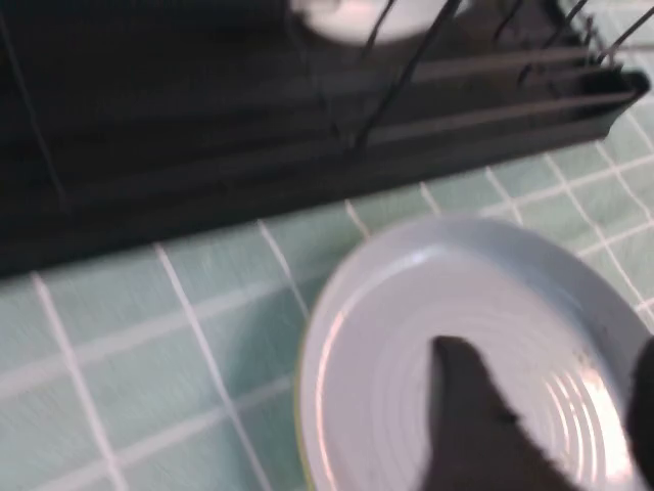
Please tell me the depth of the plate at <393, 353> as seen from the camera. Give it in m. 0.277 m
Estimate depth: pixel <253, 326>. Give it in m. 0.283 m
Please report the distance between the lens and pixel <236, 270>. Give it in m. 0.294 m
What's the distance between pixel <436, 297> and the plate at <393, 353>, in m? 0.039 m
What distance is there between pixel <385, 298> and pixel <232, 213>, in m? 0.082 m
